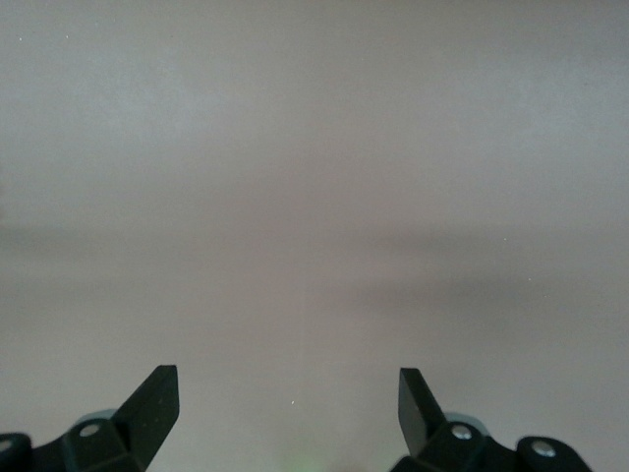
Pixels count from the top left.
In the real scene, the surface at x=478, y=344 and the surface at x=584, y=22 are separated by 48.7 centimetres, point to point.
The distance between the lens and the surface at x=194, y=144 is 52.9 centimetres.
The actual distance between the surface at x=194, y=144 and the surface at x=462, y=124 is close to 37.8 centimetres.
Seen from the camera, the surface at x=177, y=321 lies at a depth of 58.6 centimetres.
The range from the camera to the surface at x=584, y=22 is 51.1 centimetres.
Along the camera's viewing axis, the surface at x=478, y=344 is 61.3 centimetres out.
